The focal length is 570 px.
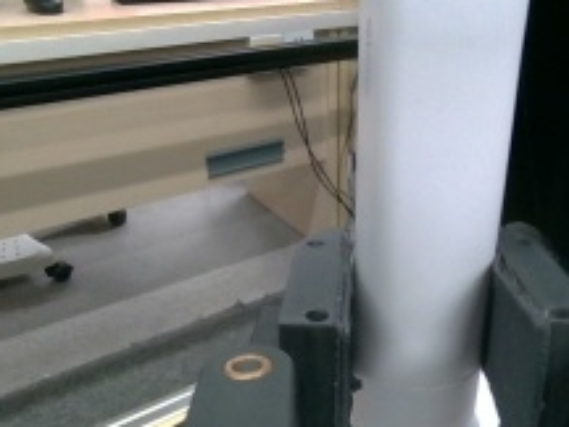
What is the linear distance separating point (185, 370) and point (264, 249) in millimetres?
549

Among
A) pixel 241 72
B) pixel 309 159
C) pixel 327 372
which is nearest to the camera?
pixel 327 372

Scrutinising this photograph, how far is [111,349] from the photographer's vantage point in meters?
1.428

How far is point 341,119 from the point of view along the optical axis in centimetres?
154.7

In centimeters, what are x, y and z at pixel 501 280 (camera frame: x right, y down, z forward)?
(3.3, 1.0, 8.4)

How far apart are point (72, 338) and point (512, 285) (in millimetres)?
1532

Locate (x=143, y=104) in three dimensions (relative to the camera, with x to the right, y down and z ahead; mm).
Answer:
(-300, -236, 1302)

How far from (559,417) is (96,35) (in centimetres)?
119.4

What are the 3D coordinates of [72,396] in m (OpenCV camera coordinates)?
(-0.460, 0.403, 1.296)

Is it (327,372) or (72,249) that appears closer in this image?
(327,372)

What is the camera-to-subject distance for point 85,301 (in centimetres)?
161.1

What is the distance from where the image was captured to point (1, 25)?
1.123m

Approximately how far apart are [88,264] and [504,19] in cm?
182.6

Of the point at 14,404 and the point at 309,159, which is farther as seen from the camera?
the point at 309,159

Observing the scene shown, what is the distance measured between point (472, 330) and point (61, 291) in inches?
67.23

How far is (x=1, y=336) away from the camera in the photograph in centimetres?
150.3

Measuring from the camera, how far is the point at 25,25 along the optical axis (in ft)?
3.705

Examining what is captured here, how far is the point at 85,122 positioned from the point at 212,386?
4.195 feet

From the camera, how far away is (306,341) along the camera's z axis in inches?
2.96

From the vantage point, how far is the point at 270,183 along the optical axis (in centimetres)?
198.0

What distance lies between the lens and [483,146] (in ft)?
0.263

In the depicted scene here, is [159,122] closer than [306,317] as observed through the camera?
No

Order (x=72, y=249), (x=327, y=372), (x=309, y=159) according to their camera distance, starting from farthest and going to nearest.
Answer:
1. (x=72, y=249)
2. (x=309, y=159)
3. (x=327, y=372)
